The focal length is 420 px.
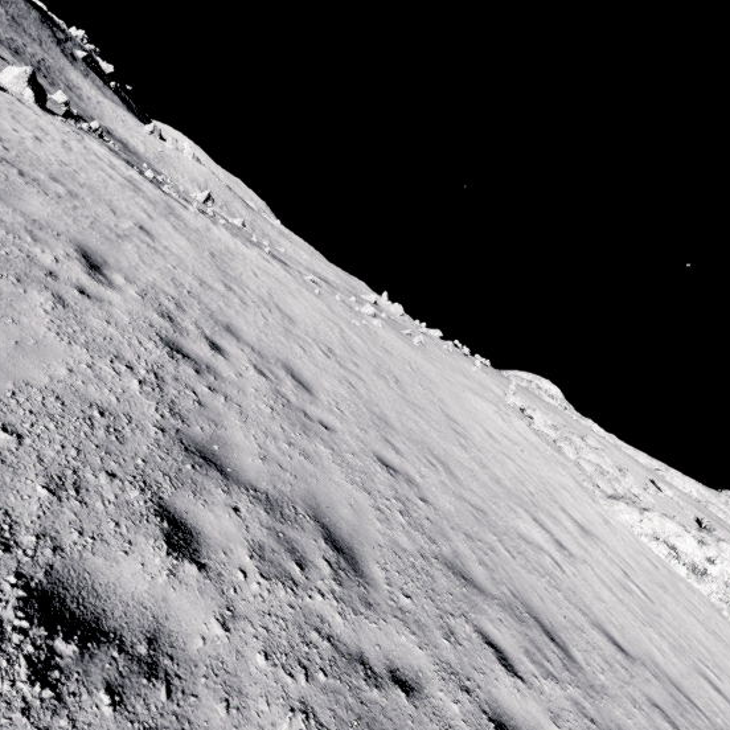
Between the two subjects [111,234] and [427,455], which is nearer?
[111,234]

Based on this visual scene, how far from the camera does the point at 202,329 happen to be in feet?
23.6

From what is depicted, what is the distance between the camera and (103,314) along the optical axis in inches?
212

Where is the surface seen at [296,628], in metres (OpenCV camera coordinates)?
(-0.55, 2.09, 3.37)

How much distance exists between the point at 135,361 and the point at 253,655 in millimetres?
3506

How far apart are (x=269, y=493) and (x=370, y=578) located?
1429 mm

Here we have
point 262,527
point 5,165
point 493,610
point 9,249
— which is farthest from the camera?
point 5,165

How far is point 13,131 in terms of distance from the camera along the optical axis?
388 inches

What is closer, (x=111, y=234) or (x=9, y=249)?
(x=9, y=249)

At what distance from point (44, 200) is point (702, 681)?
16411 millimetres

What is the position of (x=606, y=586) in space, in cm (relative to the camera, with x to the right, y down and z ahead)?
(575, 529, 1050)

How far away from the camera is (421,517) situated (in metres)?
6.87

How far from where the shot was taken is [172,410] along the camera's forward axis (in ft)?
15.3

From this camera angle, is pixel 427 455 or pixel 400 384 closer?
pixel 427 455

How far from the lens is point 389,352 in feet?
53.8

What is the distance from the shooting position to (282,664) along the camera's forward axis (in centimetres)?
301

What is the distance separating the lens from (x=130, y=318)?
5782 mm

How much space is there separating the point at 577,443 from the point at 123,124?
87.6 metres

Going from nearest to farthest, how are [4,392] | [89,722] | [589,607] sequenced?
[89,722]
[4,392]
[589,607]

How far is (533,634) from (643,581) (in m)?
9.07

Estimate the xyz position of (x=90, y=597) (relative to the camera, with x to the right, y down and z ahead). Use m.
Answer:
(-1.63, 1.37, 2.45)

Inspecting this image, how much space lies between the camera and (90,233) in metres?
7.47

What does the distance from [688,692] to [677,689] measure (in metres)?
0.51
